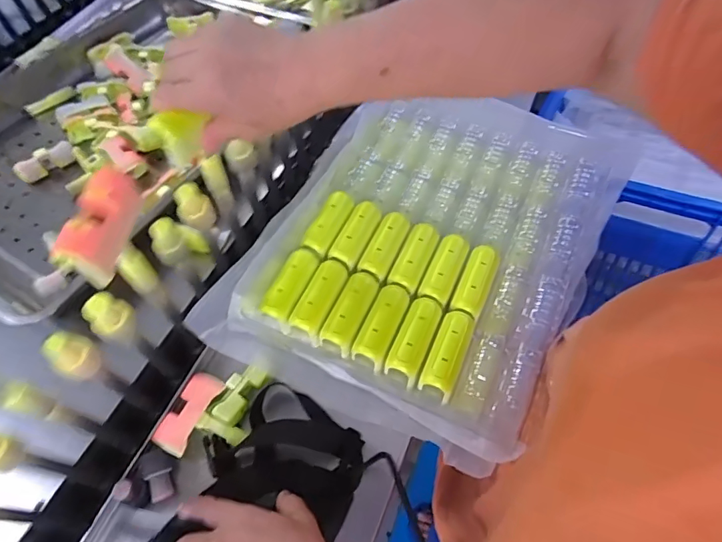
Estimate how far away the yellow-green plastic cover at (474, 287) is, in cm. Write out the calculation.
Endpoints: (490, 246), (464, 312)
Physical size ≈ 6.7 cm
Size in pixels = √((490 - 464)² + (312 - 246)²) = 71 px
Focal length ≈ 460 px
Distance from the camera = focal length · physical size / size in pixels = 460 · 6.7 / 71 = 43.4 cm
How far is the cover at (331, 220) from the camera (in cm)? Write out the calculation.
Endpoints: (346, 193), (311, 249)
Physical size ≈ 6.7 cm
Size in pixels = √((346 - 311)² + (249 - 193)²) = 66 px
Distance from the camera = focal length · physical size / size in pixels = 460 · 6.7 / 66 = 46.7 cm
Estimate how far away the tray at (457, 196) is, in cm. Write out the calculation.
Endpoints: (495, 101), (366, 422)
Physical size ≈ 36.8 cm
Size in pixels = √((495 - 366)² + (422 - 101)²) = 346 px
Distance from the camera = focal length · physical size / size in pixels = 460 · 36.8 / 346 = 48.9 cm
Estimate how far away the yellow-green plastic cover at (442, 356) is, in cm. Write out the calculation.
Endpoints: (463, 311), (433, 393)
Physical size ≈ 7.6 cm
Size in pixels = √((463 - 433)² + (393 - 311)²) = 87 px
Distance from the camera = focal length · physical size / size in pixels = 460 · 7.6 / 87 = 40.2 cm
